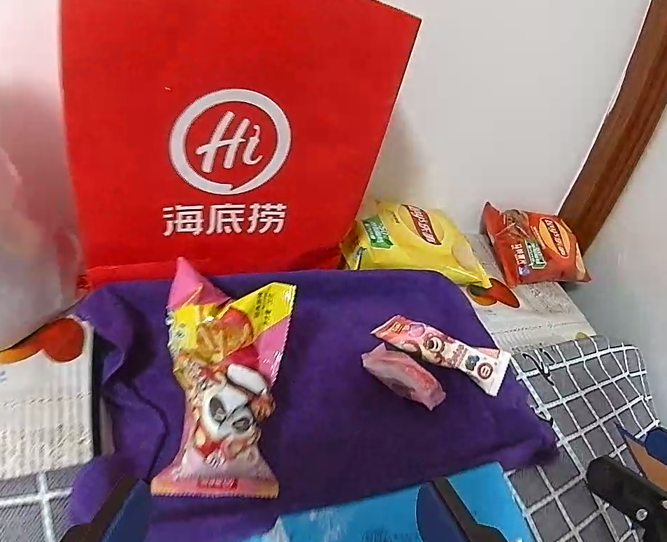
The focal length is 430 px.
Operator: Of the purple cloth @ x=347, y=437 and the point at x=624, y=156, which is a longer way from the camera?
(A) the purple cloth @ x=347, y=437 (B) the point at x=624, y=156
Robot: B
Operator: What is the depth value of the point at x=373, y=273?
(A) 3.93 m (B) 0.41 m (C) 0.87 m (D) 1.85 m
Robot: B
Operator: How far into the scene is the crinkled pink-and-yellow panda-print packet @ x=221, y=402, counting from the camera?
(A) 0.35 m (B) 0.56 m (C) 0.88 m (D) 0.22 m
Robot: D
Operator: Can you tell how far the point at x=220, y=42 is from the camera?
(A) 0.24 m (B) 0.14 m (C) 0.05 m (D) 0.08 m
Robot: A
Operator: What depth would a depth sensor at the camera report for the point at x=596, y=140?
(A) 0.58 m (B) 0.14 m (C) 1.20 m (D) 0.28 m
Robot: A
Operator: How far does the point at x=641, y=371 lie from the point of view of this shot?
(A) 0.29 m (B) 0.51 m
Robot: B
